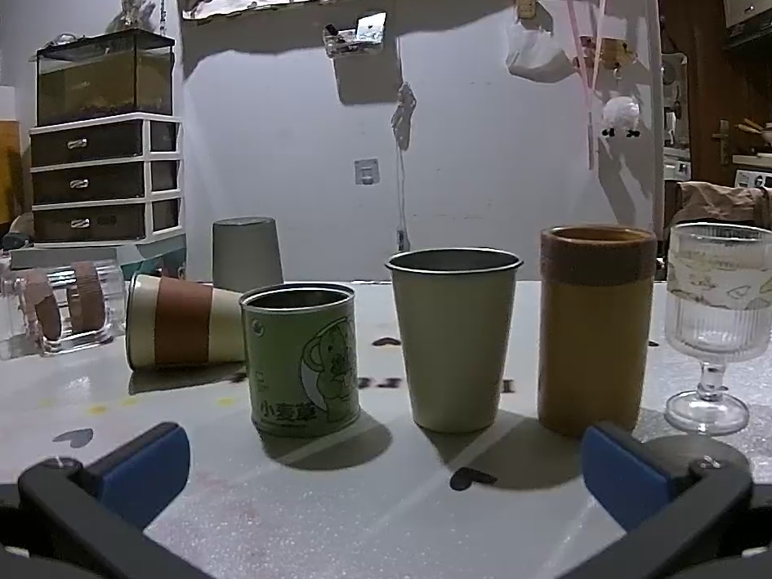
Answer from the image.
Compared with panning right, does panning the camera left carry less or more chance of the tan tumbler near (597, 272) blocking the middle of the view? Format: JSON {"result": "less"}
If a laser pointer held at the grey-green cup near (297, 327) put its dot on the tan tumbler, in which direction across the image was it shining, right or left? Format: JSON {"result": "right"}
